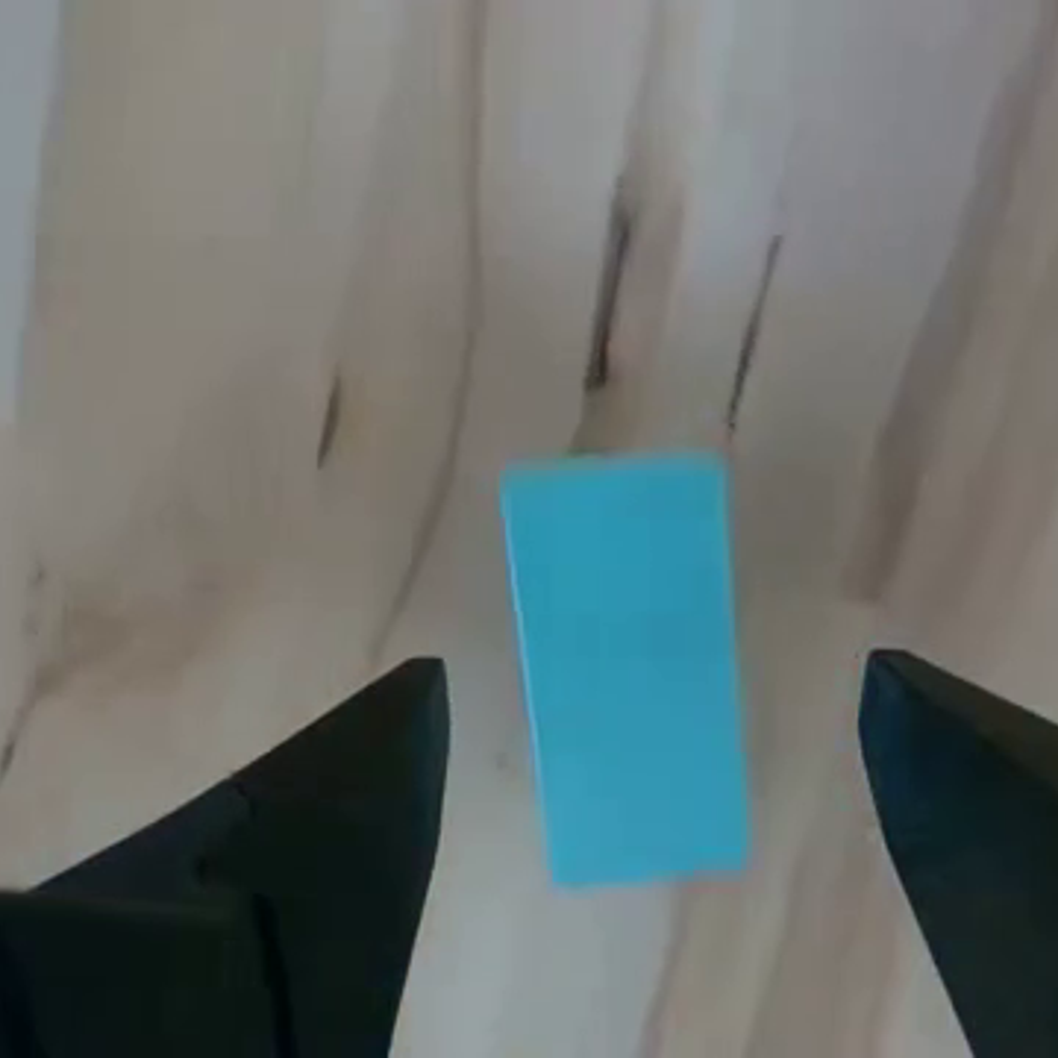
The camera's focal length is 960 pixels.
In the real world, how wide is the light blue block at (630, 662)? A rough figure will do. 3 centimetres
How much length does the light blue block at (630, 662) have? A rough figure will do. 6 centimetres
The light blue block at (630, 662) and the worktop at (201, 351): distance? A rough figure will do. 8 centimetres
